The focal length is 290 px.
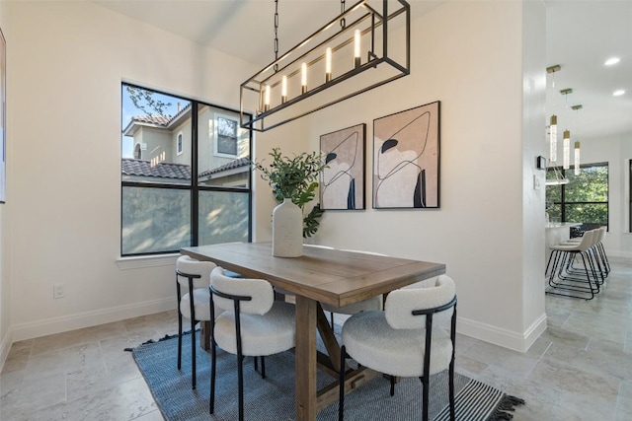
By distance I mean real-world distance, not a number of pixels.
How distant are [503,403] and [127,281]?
333cm

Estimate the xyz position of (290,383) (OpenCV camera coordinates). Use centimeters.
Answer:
(-16, 110, 185)

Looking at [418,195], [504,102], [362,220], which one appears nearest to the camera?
[504,102]

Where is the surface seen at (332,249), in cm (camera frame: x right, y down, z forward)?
(14, 34, 247)

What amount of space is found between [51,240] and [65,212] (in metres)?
0.27

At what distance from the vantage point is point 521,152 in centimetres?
229

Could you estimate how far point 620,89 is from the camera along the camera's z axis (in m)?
4.33

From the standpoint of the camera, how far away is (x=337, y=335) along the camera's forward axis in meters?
2.58

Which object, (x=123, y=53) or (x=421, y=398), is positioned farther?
(x=123, y=53)

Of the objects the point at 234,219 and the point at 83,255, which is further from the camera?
the point at 234,219

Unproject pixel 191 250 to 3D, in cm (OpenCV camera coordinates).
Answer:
(-101, 33, 234)

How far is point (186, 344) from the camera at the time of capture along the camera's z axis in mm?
2371

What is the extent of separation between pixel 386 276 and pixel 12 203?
3.06 m

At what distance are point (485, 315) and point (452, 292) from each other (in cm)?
160

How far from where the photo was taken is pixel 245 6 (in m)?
2.83

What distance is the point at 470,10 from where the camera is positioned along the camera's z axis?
102 inches

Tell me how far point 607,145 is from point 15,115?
34.7 ft

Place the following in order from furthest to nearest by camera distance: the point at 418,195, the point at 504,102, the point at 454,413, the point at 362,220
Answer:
the point at 362,220
the point at 418,195
the point at 504,102
the point at 454,413

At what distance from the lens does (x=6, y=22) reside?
2260 millimetres

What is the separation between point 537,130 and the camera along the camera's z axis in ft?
8.36

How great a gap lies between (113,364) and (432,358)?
7.13ft

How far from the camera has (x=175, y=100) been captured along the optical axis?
11.3 feet

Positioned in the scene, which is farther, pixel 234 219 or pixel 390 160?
pixel 234 219
